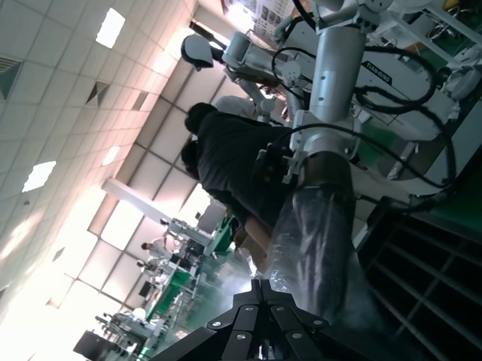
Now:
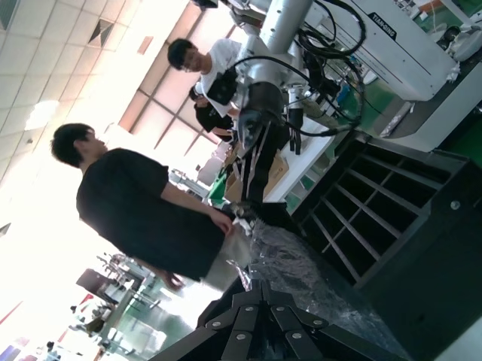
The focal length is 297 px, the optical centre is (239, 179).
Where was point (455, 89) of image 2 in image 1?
[459, 128]
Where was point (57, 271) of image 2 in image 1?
[53, 338]
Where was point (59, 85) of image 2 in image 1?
[56, 145]
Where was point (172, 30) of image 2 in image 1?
[166, 85]
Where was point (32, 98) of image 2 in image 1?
[30, 160]
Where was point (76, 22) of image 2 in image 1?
[74, 86]
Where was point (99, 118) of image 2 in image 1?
[96, 173]
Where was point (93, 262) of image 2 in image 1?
[93, 325]
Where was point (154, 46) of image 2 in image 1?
[149, 101]
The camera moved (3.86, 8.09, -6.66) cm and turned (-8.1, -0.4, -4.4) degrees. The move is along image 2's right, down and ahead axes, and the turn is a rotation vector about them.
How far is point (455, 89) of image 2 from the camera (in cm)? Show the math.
Match in image 1: (459, 128)
Lens distortion: small
Without the rotation = (459, 128) rotated by (8.1, 0.4, 4.4) degrees = (474, 101)
Shift in x = 474 - 455 = 19 px
Pixels from centre = 474 - 239 = 235 px
Depth = (focal length * move right - pixels from centre * move ahead) / shift = (297 * 3.86 - 235 * (-6.66)) / 19 = (1146.42 - (-1565.1)) / 19 = 2711.52 / 19 = 142.7 cm
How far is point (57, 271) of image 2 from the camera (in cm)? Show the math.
Match in image 1: (53, 338)
Lens distortion: small
Without the rotation = (53, 338) rotated by (8.1, 0.4, 4.4) degrees = (57, 274)
Shift in y = 274 - 271 = 3 px, too small to triangulate
Depth by eye: about 695.3 cm
